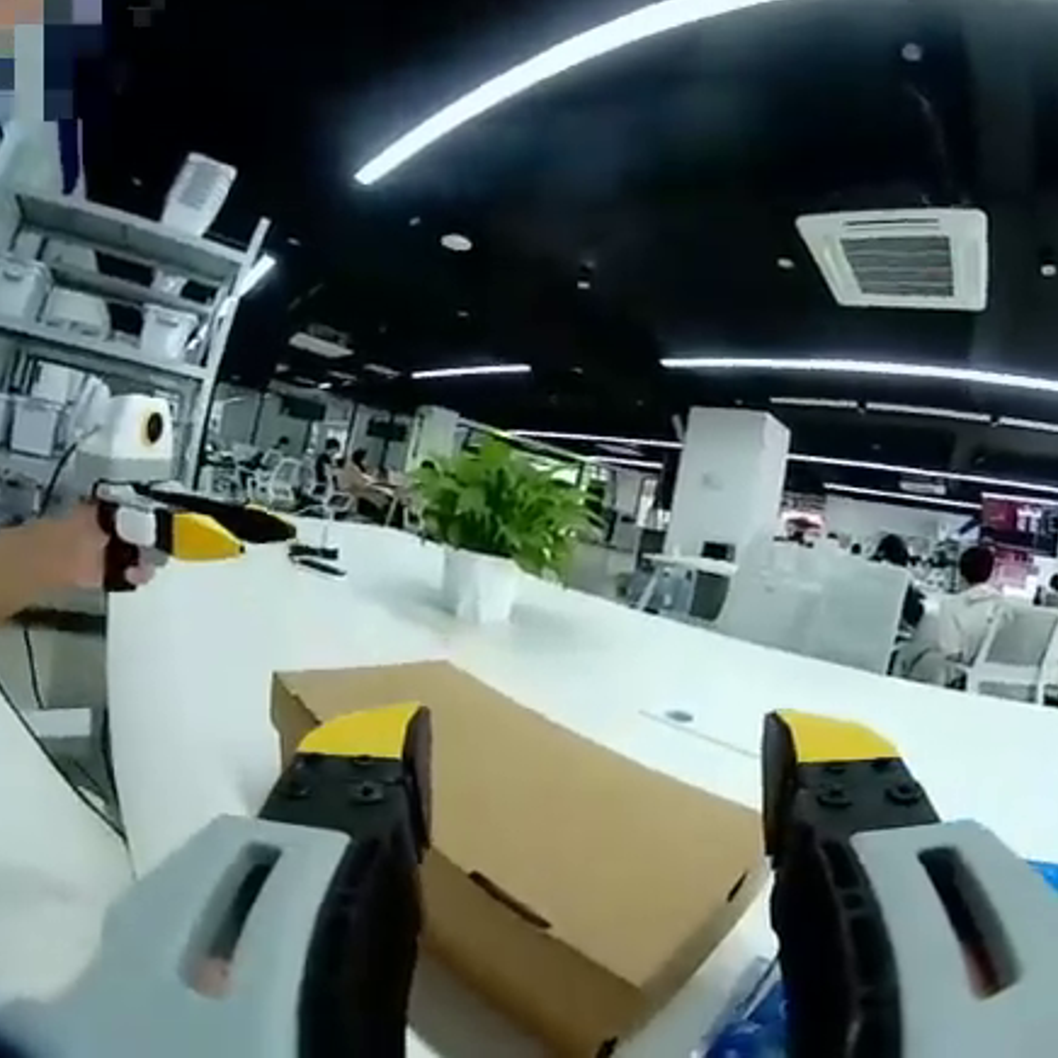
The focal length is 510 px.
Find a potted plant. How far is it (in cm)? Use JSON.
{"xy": [503, 518], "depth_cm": 87.4}
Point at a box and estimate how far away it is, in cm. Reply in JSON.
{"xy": [583, 877], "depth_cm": 16.2}
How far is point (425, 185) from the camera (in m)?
2.711
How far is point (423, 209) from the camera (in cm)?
296.5
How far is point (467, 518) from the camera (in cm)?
88.0
